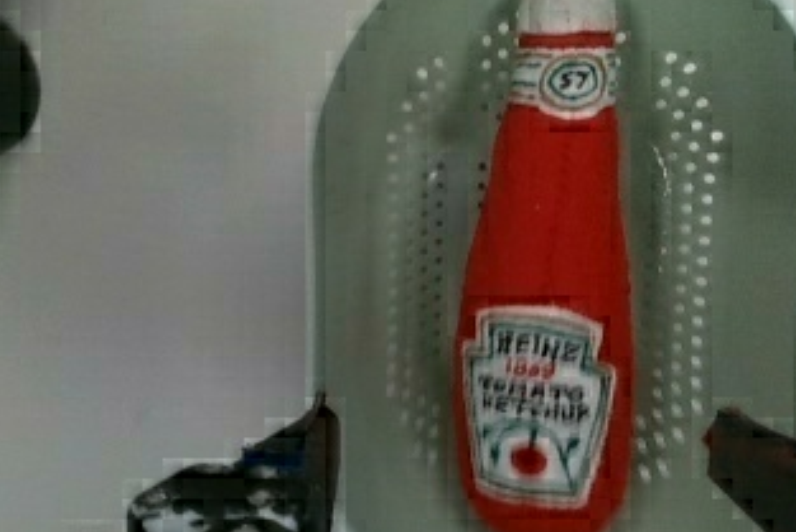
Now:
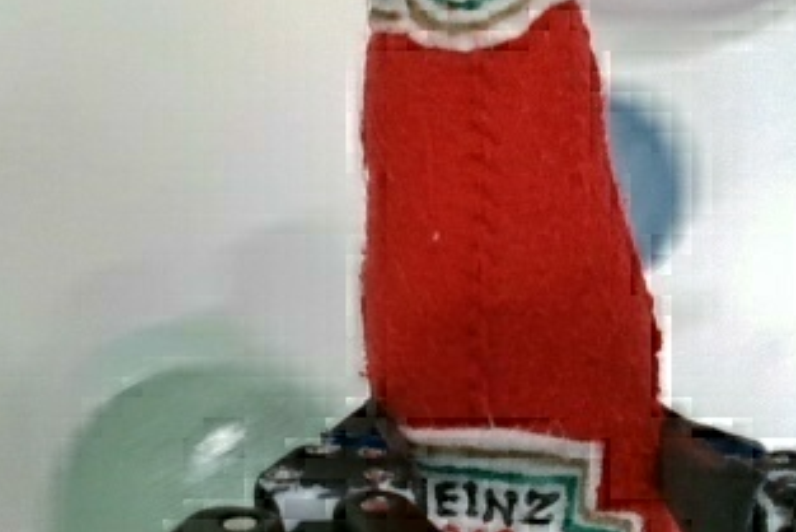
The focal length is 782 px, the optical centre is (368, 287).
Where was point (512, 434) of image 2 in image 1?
moved
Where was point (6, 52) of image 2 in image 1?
out of view
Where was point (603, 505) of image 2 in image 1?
moved
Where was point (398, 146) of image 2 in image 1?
moved
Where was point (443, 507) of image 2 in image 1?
moved
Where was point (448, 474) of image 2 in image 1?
moved
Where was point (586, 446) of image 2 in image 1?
moved
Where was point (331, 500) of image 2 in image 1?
on the gripper
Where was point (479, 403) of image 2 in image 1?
moved
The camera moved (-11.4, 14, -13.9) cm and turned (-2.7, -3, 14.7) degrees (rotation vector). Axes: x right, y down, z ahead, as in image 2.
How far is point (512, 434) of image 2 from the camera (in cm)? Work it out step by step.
In image 1: it moved, so can't triangulate
Depth ≈ 14.4 cm
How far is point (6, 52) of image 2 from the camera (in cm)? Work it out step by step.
In image 1: out of view, so can't triangulate
Depth ≈ 42.0 cm
